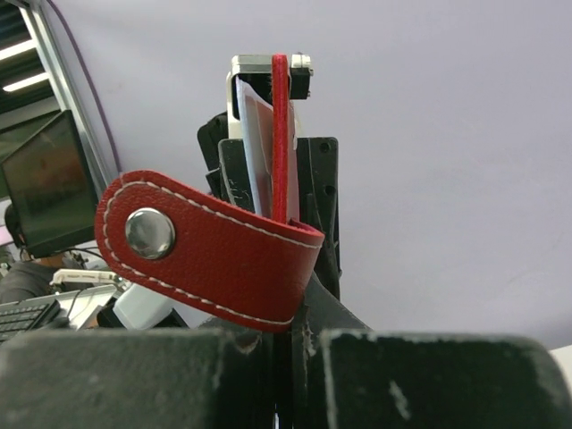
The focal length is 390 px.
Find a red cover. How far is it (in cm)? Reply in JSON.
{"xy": [236, 268], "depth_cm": 7.9}
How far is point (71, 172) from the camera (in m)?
0.613
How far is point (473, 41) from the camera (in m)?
0.670
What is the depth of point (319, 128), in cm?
71.4
